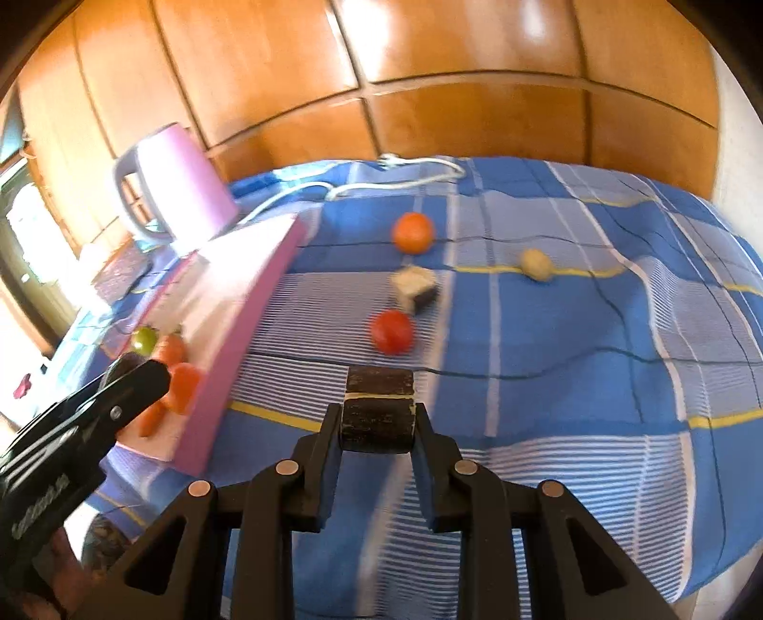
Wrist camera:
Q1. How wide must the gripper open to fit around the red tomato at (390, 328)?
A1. 27 mm

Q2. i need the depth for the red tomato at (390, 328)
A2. 179 mm

